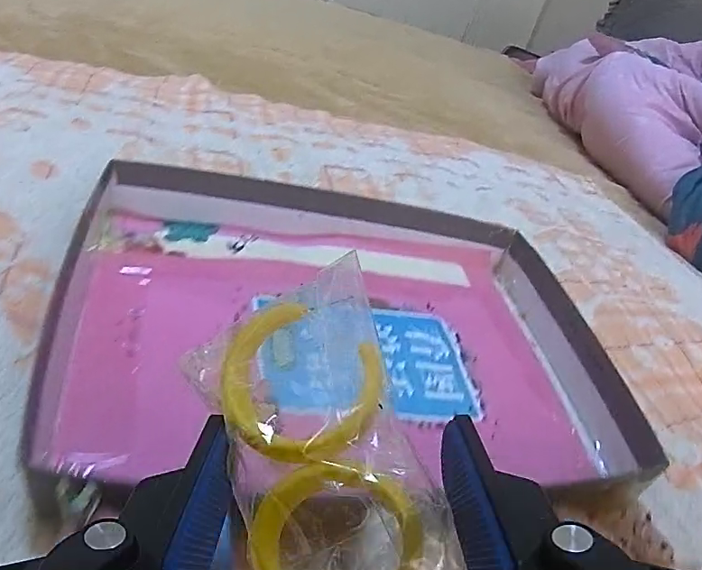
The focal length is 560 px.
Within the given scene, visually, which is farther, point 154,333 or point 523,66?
point 523,66

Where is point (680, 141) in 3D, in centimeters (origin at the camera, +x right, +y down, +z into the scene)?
(54.6, -24.0, 78.3)

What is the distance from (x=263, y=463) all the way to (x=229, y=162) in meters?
0.366

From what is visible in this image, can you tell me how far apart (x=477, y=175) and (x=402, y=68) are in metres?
0.508

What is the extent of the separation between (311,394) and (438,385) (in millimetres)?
200

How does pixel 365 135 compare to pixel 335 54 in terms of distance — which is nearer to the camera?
pixel 365 135

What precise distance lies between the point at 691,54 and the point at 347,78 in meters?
1.267

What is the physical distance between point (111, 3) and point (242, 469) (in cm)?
99.9

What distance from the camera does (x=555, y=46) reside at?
2.582 m

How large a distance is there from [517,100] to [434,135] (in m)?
0.609

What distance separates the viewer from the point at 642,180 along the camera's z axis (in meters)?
0.803

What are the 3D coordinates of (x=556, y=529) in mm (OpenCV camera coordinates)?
(32, 37, 75)

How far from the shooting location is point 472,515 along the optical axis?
0.293 ft

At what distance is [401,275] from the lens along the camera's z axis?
382 mm

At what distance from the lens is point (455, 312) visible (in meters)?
0.366

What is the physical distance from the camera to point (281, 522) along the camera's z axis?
10.1 centimetres

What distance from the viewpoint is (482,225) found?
408 mm

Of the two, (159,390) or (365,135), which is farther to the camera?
(365,135)

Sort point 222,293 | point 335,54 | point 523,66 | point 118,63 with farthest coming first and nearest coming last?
point 523,66 > point 335,54 > point 118,63 > point 222,293

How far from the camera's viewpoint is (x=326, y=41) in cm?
100.4

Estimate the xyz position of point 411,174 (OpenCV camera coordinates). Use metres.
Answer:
(0.058, -0.106, 0.524)

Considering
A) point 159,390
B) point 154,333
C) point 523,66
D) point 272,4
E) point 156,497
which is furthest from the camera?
point 523,66

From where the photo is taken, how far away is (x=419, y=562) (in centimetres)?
9.9
